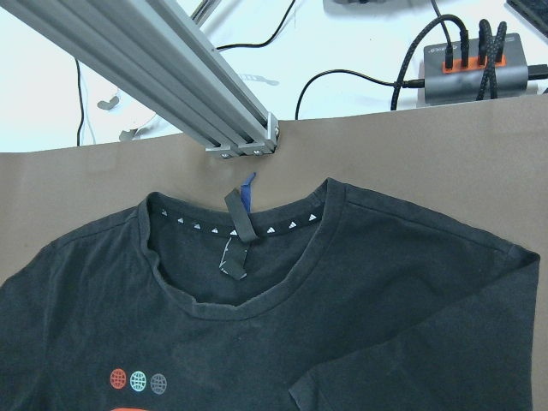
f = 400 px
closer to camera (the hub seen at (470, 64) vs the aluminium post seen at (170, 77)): aluminium post
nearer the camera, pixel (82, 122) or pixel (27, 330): pixel (27, 330)
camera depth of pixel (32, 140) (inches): 25.3
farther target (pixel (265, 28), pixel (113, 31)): pixel (265, 28)
